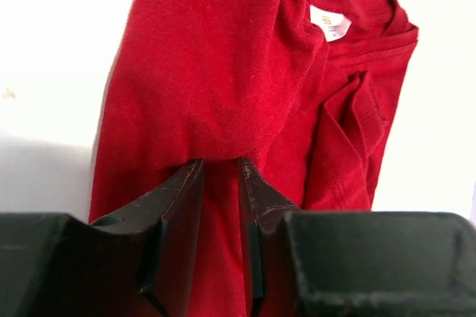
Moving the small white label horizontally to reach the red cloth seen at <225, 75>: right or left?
left

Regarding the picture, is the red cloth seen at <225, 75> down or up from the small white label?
down

